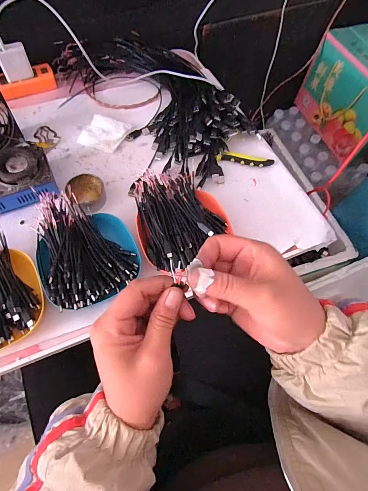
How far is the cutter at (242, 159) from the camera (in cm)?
54.7
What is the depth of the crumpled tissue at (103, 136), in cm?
57.7
